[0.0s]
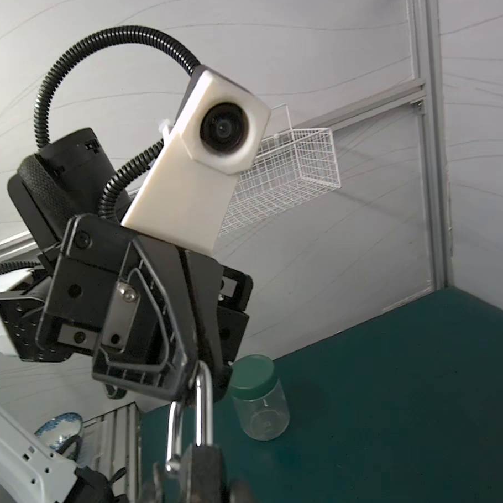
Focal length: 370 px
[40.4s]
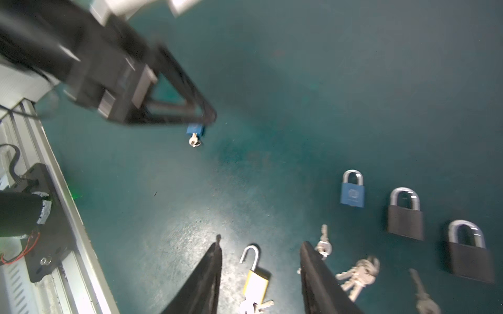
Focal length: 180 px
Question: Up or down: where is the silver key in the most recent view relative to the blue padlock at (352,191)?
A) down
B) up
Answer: A)

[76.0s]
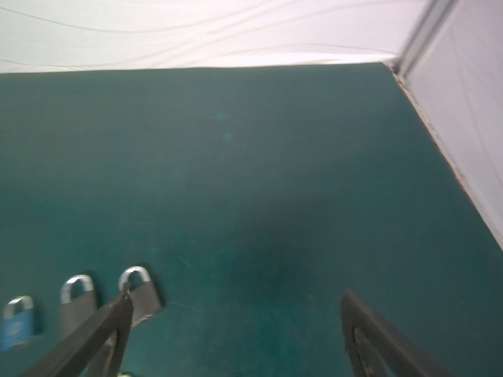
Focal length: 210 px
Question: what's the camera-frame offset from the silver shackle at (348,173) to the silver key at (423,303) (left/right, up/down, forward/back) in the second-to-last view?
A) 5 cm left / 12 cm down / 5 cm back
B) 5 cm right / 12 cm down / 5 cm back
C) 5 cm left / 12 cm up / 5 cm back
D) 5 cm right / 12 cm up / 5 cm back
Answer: B)

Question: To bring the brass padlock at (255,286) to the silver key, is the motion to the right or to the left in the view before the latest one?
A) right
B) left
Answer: A)

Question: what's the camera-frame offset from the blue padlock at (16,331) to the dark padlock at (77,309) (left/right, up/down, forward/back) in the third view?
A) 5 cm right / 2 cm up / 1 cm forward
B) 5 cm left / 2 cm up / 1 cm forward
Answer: A)

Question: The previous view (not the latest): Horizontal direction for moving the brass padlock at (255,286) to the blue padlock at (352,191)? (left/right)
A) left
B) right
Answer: B)

